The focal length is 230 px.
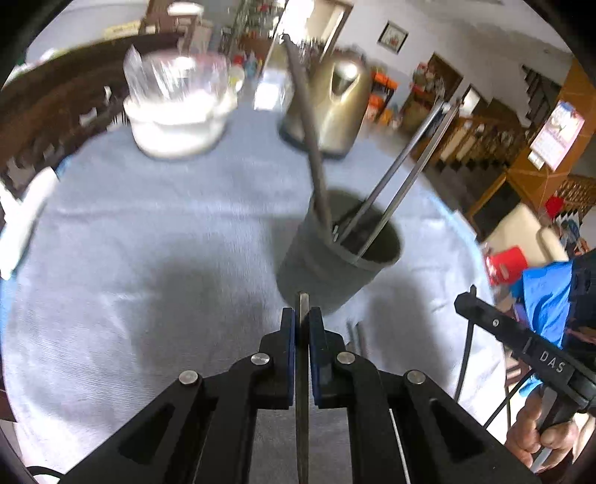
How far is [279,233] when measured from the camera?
274 millimetres

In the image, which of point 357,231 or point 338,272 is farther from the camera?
point 357,231

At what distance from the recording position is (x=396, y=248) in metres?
0.168

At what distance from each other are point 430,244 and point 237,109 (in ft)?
1.744

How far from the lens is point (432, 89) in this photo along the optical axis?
3123 mm

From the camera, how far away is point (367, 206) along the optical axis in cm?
18.0

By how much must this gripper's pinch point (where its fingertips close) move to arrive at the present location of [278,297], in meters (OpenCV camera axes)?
(-0.019, 0.007, 0.094)

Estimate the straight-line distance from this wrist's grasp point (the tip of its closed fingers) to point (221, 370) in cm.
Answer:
9.5

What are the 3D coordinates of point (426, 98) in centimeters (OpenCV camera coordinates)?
(263.7, -322.5, 330.4)

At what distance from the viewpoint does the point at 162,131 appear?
239mm

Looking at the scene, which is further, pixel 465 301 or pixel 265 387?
pixel 465 301

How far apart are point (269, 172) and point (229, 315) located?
23.5cm

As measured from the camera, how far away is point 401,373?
214mm

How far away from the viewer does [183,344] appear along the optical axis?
16.7 cm

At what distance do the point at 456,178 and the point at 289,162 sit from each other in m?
2.964

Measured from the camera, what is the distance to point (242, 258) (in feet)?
0.776

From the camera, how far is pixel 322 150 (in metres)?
0.404

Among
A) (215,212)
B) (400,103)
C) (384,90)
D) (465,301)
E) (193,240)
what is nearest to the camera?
(465,301)

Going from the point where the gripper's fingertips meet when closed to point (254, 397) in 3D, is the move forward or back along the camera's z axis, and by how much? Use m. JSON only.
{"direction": "back", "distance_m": 0.065}

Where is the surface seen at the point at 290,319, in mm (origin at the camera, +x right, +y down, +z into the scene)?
(-3, 33, 114)

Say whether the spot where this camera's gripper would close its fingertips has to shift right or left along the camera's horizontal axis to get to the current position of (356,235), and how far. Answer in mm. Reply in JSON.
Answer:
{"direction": "right", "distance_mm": 52}

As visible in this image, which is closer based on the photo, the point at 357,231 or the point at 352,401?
the point at 352,401

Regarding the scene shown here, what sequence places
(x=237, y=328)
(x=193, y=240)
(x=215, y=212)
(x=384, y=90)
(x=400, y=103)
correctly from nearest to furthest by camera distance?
(x=237, y=328)
(x=193, y=240)
(x=215, y=212)
(x=384, y=90)
(x=400, y=103)

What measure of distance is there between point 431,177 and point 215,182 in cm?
297.7

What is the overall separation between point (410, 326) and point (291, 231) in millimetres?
197

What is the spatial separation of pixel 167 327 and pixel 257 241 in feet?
0.450

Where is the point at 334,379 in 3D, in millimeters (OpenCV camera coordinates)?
(13, 45, 73)
